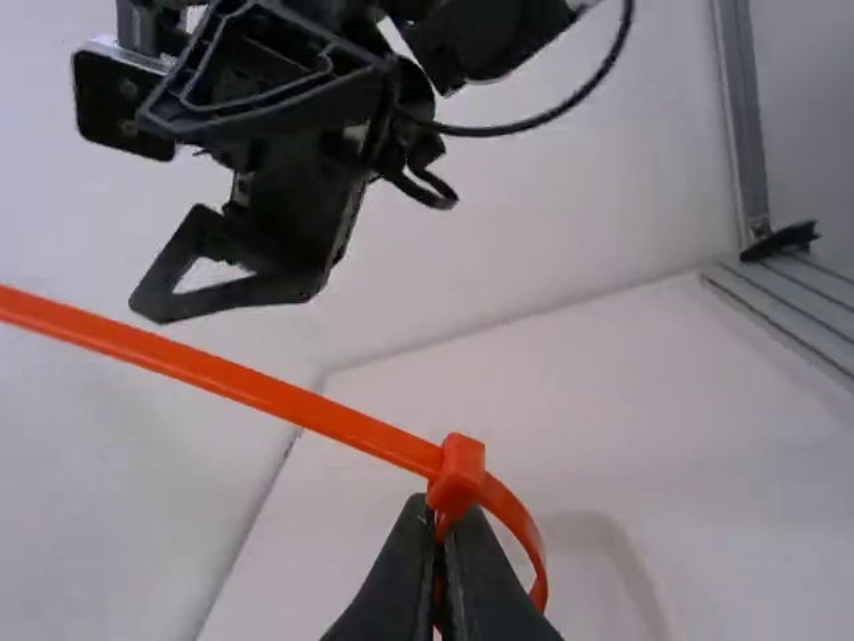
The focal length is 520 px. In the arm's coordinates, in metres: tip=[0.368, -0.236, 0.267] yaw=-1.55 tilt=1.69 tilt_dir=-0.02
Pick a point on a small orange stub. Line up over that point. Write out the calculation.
Small orange stub: pixel (458, 484)
Where the gripper would land: (441, 514)
Offset right in the image ≈ 0.008 m
Offset up in the image ≈ -0.010 m (measured parallel to the ground, though from here the point appears above the landing spot)
Image right, in the arm's axes = (cos(yaw), sin(yaw)) = (cos(-1.55), sin(-1.55)) = (0.021, -1.000)
Image up, in the arm's axes = (-sin(yaw), cos(yaw)) = (1.000, 0.021)
Move = offset right × image right + offset up × image up = 0.008 × (0.021, -1.000) + (-0.010) × (1.000, 0.021) = (-0.010, -0.008) m
Target = tip + move = (0.368, -0.236) + (-0.010, -0.008) = (0.358, -0.244) m
Distance to move = √((-0.010)² + (-0.008)²) = 0.013 m
Lined up to begin with (within 0.02 m)? 0.013 < 0.02, so yes
